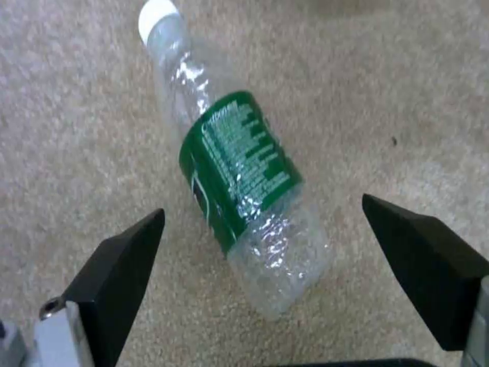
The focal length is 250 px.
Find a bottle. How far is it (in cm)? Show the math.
Pixel: (247, 186)
Edges: (184, 174), (269, 128)
Size in pixels = √((269 - 184)² + (174 - 128)²) = 97 px
Physical size ≈ 5.4 cm
Depth = focal length × physical size / size in pixels = 250 × 5.4 / 97 = 13.9 cm
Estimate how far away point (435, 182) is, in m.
0.205
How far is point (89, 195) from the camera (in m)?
0.176
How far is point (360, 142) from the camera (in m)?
0.209
